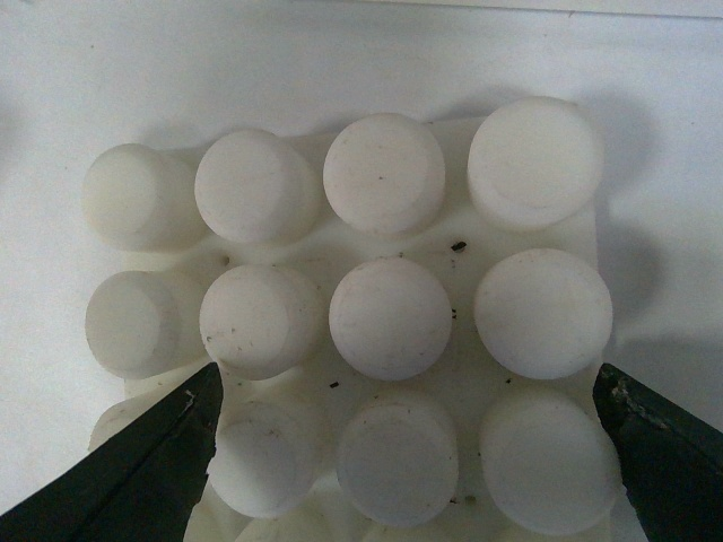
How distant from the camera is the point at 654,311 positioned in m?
0.102

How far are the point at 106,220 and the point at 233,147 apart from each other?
0.036 m

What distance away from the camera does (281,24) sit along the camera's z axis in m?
0.121

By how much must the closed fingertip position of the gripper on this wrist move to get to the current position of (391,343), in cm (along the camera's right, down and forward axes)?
(-0.2, -0.9, -1.0)

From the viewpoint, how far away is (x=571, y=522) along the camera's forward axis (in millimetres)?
83

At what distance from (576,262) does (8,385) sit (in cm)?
17.7

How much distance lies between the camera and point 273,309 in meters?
0.097

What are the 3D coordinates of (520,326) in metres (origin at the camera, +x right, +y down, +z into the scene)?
(0.030, 0.010, 0.086)

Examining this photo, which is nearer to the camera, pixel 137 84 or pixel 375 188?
pixel 375 188

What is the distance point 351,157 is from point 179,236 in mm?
50

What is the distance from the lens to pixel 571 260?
0.085 metres

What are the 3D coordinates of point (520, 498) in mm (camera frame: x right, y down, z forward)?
(30, 43, 86)

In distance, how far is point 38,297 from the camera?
146mm

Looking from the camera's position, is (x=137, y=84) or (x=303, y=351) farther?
(x=137, y=84)

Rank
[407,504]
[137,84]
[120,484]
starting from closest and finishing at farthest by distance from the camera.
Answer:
[120,484] < [407,504] < [137,84]

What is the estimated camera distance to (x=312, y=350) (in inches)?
4.15

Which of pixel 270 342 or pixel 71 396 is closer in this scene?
pixel 270 342

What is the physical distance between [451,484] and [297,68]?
0.355ft

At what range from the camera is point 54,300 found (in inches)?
5.65

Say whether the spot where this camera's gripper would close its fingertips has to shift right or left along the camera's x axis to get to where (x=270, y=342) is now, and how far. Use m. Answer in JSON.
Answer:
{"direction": "left", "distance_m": 0.028}

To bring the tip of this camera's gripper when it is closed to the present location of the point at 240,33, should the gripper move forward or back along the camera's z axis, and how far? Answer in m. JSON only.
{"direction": "forward", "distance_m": 0.024}

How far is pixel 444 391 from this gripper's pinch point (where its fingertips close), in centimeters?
1.2

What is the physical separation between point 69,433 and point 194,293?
0.249 feet

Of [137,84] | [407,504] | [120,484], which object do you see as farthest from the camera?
[137,84]

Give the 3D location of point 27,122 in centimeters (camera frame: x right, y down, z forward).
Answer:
(-10.9, -5.0, 14.5)

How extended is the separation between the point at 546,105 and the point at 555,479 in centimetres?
7.1

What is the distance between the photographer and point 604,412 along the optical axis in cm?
9.5
